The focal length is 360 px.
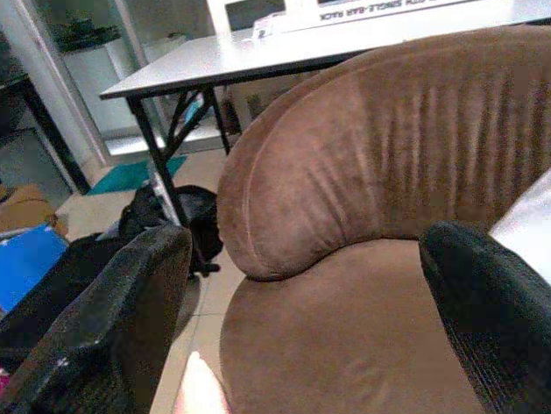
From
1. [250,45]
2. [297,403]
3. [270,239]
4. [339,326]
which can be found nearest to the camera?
[297,403]

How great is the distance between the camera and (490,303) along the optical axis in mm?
68

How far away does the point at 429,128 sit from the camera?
649 millimetres

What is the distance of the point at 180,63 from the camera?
1049 millimetres

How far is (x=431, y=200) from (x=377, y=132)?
0.17m

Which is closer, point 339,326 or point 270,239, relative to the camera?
point 339,326

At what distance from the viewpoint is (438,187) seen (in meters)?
0.67

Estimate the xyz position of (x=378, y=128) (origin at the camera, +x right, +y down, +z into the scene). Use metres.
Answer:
(0.197, -0.150, 0.681)

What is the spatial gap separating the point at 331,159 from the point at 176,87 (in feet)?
1.47

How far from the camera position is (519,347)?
0.06m

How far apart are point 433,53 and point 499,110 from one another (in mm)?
160

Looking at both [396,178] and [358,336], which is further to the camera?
[396,178]

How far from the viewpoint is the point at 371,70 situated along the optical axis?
0.69m

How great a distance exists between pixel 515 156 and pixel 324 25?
0.72 metres

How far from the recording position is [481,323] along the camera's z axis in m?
0.07

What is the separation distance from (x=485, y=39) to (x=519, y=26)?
0.06 m

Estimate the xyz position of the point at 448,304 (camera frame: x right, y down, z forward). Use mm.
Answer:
(41, 23, 85)

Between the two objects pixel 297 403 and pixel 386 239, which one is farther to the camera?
pixel 386 239

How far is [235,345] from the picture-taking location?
631mm

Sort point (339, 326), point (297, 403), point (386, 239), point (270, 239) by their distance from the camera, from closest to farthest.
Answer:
point (297, 403), point (339, 326), point (270, 239), point (386, 239)

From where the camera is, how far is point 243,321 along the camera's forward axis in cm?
66.4

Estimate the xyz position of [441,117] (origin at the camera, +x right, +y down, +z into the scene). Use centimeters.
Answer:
(29.8, -16.2, 64.0)

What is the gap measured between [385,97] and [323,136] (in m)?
0.14
